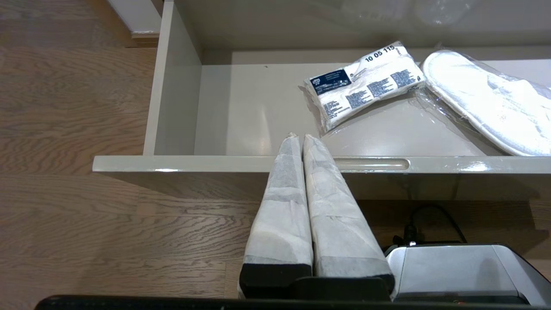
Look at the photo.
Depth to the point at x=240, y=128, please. approximately 0.542 meters
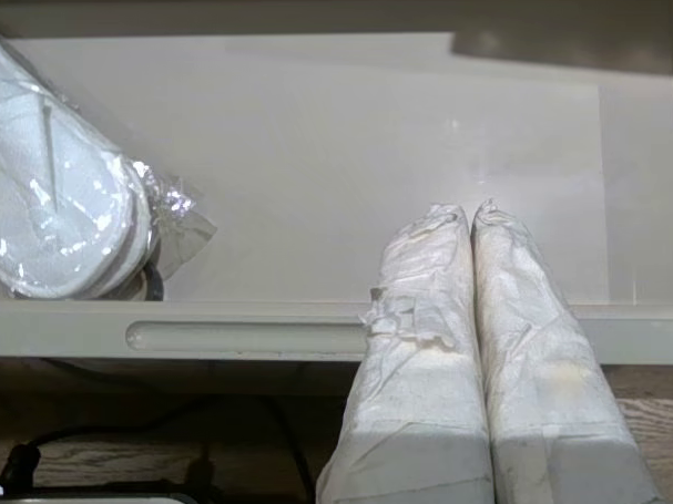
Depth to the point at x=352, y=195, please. approximately 0.520 meters
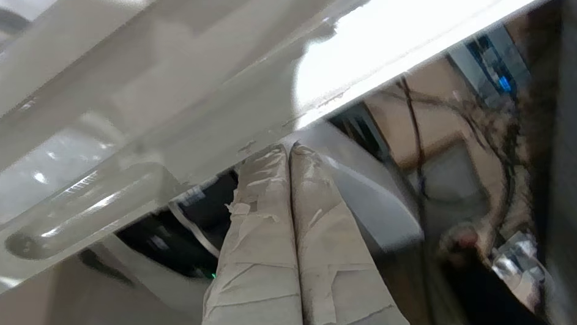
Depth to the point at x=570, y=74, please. approximately 0.821 meters
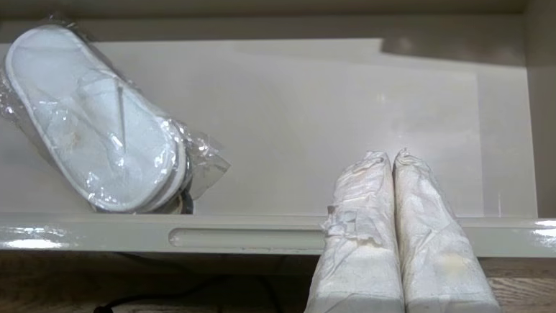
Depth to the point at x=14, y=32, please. approximately 0.635 meters
